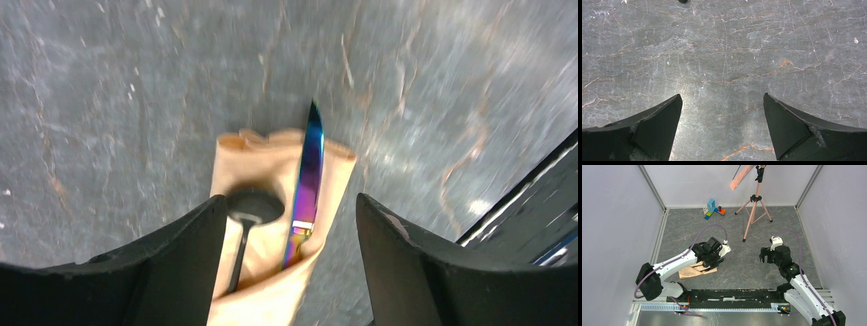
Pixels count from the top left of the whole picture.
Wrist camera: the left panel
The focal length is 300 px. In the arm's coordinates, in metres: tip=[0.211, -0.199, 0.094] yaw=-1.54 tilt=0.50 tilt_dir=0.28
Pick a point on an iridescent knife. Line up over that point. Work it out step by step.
Iridescent knife: at (308, 173)
Spot straight below the gripper: (304, 150)
Error right in the picture ≈ 0.003 m
Error up in the picture ≈ -0.018 m
Picture right, in the arm's axes = (cos(yaw), sin(yaw)) = (cos(-1.54), sin(-1.54)) = (0.031, -1.000)
Picture up, in the arm's axes = (-sin(yaw), cos(yaw)) = (1.000, 0.031)
Move = error right × picture right + error up × picture up = 0.003 × (0.031, -1.000) + (-0.018) × (1.000, 0.031) = (-0.018, -0.004) m
Target = tip + move = (0.211, -0.199) + (-0.018, -0.004) = (0.193, -0.203) m
Distance to move = √((-0.018)² + (-0.004)²) = 0.018 m
Already lined up (within 0.02 m)? 0.018 < 0.02, so yes
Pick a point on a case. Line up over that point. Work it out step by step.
Case: at (269, 159)
Spot straight below the gripper: (304, 150)
Error right in the picture ≈ -0.024 m
Error up in the picture ≈ -0.005 m
Picture right, in the arm's axes = (cos(yaw), sin(yaw)) = (cos(-1.54), sin(-1.54)) = (0.031, -1.000)
Picture up, in the arm's axes = (-sin(yaw), cos(yaw)) = (1.000, 0.031)
Move = error right × picture right + error up × picture up = -0.024 × (0.031, -1.000) + (-0.005) × (1.000, 0.031) = (-0.006, 0.024) m
Target = tip + move = (0.211, -0.199) + (-0.006, 0.024) = (0.205, -0.175) m
Distance to move = √((-0.006)² + 0.024²) = 0.025 m
Already lined up (within 0.02 m)? 0.025 ≥ 0.02, so no
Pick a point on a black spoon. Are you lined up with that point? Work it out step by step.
Black spoon: at (252, 207)
Spot straight below the gripper: (304, 150)
Error right in the picture ≈ -0.039 m
Error up in the picture ≈ -0.045 m
Picture right, in the arm's axes = (cos(yaw), sin(yaw)) = (cos(-1.54), sin(-1.54)) = (0.031, -1.000)
Picture up, in the arm's axes = (-sin(yaw), cos(yaw)) = (1.000, 0.031)
Move = error right × picture right + error up × picture up = -0.039 × (0.031, -1.000) + (-0.045) × (1.000, 0.031) = (-0.046, 0.038) m
Target = tip + move = (0.211, -0.199) + (-0.046, 0.038) = (0.165, -0.161) m
Distance to move = √((-0.046)² + 0.038²) = 0.060 m
Lined up (within 0.02 m)? 0.060 ≥ 0.02, so no
